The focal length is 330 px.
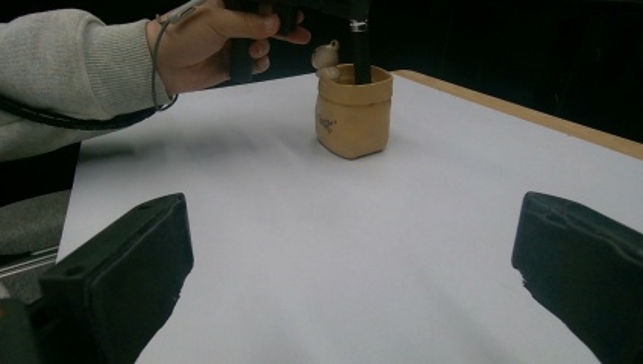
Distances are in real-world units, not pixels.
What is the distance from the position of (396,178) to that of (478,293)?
0.441ft

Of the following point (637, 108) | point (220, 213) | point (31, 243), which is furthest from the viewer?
point (31, 243)

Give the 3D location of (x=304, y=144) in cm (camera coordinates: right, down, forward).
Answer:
(-1.9, -4.1, 36.8)

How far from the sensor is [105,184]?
0.999ft

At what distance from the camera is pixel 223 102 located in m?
0.489

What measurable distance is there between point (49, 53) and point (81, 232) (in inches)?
6.51

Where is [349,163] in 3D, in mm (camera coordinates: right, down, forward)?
(29, -19, 335)

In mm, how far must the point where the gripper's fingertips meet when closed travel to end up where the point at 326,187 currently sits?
185

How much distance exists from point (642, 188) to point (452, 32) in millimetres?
1301

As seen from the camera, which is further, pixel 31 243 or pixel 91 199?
pixel 31 243

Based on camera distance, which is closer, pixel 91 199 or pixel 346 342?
pixel 346 342

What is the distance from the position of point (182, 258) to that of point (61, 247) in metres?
0.217

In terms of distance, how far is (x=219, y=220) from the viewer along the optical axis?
0.259 m

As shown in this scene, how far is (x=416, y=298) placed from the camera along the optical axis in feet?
0.642

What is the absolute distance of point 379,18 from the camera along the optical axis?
1.257 m

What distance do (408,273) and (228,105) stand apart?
1.219ft

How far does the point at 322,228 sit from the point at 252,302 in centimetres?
7.8

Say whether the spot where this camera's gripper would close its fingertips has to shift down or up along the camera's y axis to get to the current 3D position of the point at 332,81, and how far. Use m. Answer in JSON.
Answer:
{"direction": "up", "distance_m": 0.107}

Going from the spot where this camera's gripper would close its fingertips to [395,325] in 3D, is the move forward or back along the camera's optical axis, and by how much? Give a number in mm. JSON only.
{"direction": "forward", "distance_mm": 69}

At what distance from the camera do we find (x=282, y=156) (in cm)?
34.6

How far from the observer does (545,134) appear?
0.387 metres

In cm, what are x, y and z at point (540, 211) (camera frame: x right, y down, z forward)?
(5.2, 0.7, 7.8)

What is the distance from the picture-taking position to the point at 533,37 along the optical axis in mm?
1178

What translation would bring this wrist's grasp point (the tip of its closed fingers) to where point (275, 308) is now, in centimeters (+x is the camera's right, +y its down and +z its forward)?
(-3.5, 6.7, 7.8)

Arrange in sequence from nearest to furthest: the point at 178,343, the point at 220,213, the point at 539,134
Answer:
the point at 178,343, the point at 220,213, the point at 539,134

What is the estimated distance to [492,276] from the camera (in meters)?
0.209

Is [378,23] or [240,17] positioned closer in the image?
[240,17]
